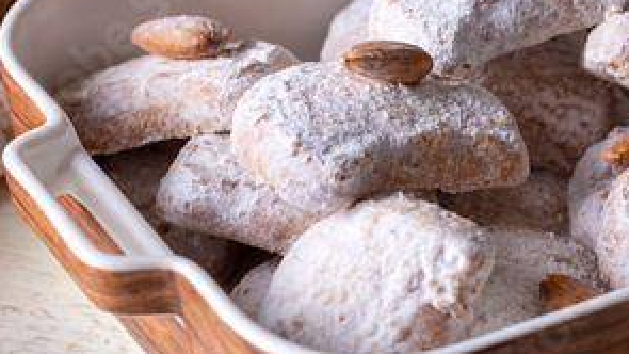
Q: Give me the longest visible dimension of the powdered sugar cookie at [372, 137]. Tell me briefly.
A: That's around 2.6 in.
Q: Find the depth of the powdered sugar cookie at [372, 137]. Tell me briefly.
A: It's 18.1 in away.
